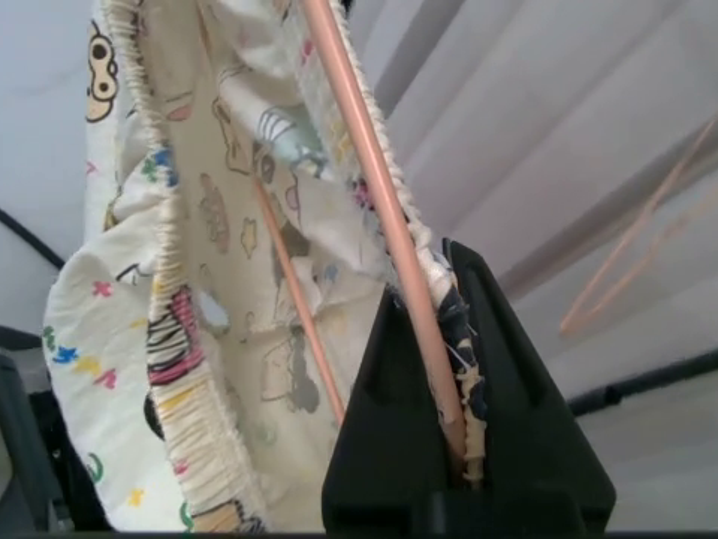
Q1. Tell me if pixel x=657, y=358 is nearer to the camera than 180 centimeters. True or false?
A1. True.

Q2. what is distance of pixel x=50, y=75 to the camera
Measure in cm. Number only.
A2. 130.2

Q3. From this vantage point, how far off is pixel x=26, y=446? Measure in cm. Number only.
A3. 36.0

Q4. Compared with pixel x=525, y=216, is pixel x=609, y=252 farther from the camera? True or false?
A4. False.

